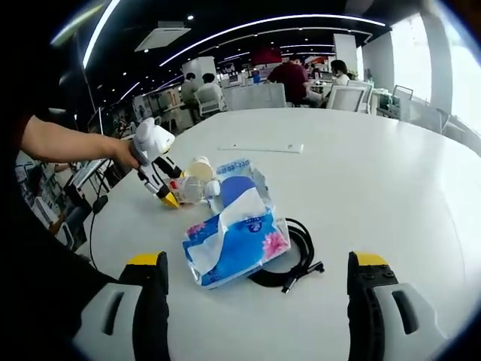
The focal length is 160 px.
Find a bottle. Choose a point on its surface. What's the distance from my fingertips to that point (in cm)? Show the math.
Where the fingertips would meet: pixel (269, 248), depth ≈ 12.8 cm
Bottle: pixel (189, 189), depth ≈ 32.5 cm
Ahead = object depth − fingertip depth = 32.5 − 12.8 = 19.7 cm
Right of the fingertips ≈ -15.5 cm
Down from the fingertips ≈ -4.1 cm
Straight-line distance = √(ahead² + right² + down²) = √(19.7² + (-15.5)² + (-4.1)²) = 25.4 cm
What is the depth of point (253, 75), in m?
2.88
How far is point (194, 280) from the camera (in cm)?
20.7
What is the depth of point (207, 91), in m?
2.53
